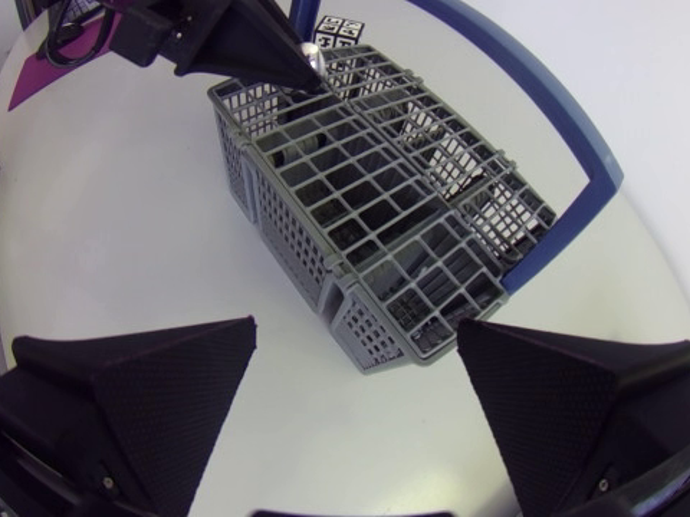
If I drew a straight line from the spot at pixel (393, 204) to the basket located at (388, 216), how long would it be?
About 0.7 centimeters.
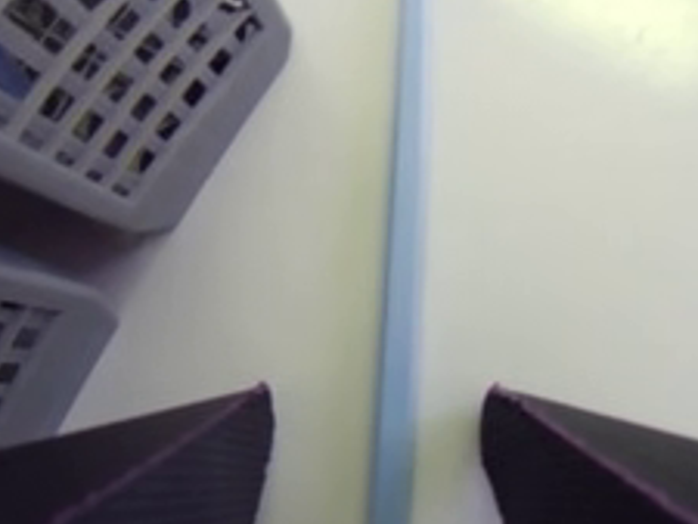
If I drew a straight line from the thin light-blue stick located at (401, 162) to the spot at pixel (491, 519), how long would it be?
About 6.4 centimeters.
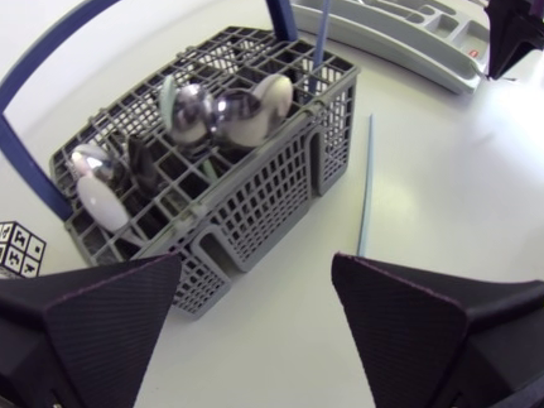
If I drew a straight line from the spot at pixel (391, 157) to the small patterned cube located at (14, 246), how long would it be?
About 44.0 centimeters.
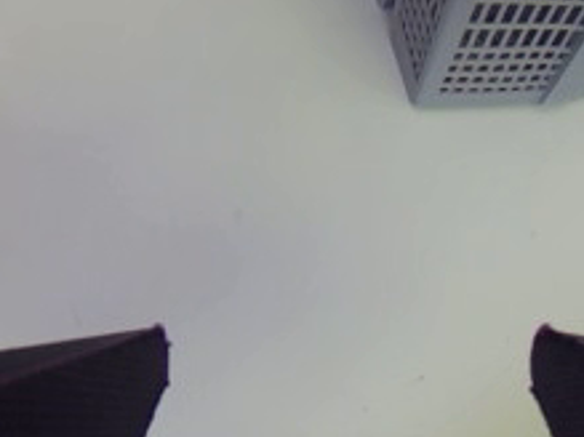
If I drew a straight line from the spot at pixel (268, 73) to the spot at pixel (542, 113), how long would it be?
About 13.4 centimeters.
